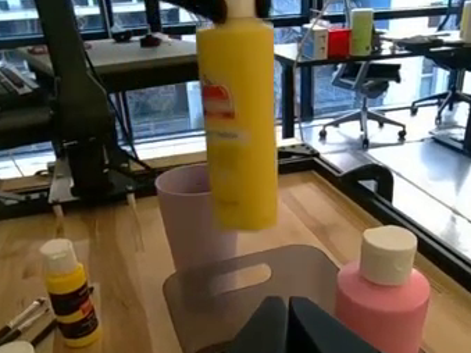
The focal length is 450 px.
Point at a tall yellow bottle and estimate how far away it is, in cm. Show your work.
Position in the image: (235, 52)
Edges: (205, 108), (273, 106)
Size in the image = √((273 - 205)² + (108 - 106)²) = 68 px
Physical size ≈ 4.4 cm
Depth = focal length · physical size / size in the image = 450 · 4.4 / 68 = 29.1 cm
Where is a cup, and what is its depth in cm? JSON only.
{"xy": [202, 242], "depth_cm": 41.2}
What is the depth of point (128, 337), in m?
0.42
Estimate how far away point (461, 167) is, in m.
3.05
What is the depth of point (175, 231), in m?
0.41
